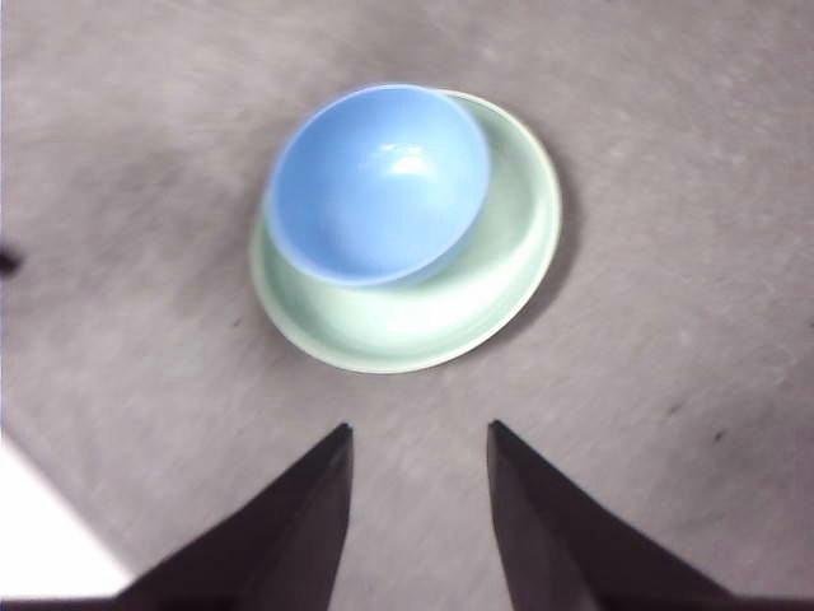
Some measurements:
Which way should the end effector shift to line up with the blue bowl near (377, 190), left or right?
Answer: left
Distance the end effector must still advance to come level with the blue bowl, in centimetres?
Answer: around 28.8 centimeters
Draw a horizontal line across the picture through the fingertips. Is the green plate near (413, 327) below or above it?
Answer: above
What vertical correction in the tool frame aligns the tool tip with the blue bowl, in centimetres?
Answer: 0.3 centimeters up
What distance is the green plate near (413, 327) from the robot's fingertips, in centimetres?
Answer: around 23.2 centimeters
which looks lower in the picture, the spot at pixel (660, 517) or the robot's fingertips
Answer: the spot at pixel (660, 517)
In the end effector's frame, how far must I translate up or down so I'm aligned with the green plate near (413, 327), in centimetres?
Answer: 7.0 centimeters down
